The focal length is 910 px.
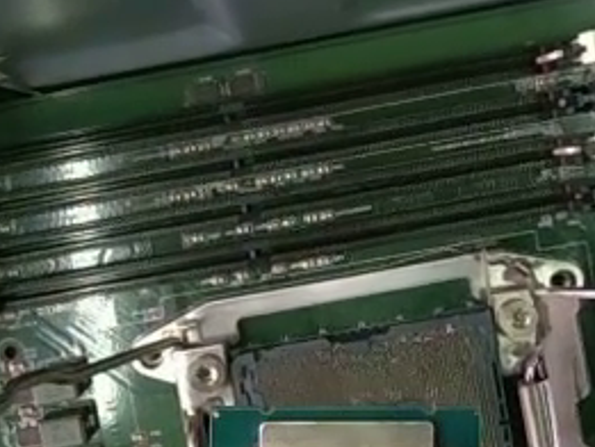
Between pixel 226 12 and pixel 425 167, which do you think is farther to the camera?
pixel 425 167

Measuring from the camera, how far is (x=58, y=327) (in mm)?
207

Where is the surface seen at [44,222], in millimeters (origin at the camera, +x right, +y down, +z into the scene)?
(-57, 0, 204)

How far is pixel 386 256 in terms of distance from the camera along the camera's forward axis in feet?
0.669

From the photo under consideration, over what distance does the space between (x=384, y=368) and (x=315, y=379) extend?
0.051ft

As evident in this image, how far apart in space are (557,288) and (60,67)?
119 mm

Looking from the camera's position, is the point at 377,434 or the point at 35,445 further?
the point at 35,445

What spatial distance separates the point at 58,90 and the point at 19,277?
0.043 m

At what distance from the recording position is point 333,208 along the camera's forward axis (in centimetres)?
20.3

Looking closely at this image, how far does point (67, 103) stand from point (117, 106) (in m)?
0.011

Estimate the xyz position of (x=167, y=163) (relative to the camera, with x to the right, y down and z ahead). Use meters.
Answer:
(-0.029, -0.014, 0.203)

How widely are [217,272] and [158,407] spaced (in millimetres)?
34

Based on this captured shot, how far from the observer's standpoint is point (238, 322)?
0.677 ft

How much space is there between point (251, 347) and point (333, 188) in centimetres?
4.1

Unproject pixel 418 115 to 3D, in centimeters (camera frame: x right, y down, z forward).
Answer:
(2.7, -2.4, 20.1)

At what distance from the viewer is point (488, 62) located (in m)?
0.199

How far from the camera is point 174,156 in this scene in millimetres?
203

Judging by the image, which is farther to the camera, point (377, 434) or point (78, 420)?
point (78, 420)

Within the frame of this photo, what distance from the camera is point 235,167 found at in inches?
7.96

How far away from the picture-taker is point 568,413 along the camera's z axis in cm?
19.7

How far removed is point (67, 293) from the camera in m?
0.206
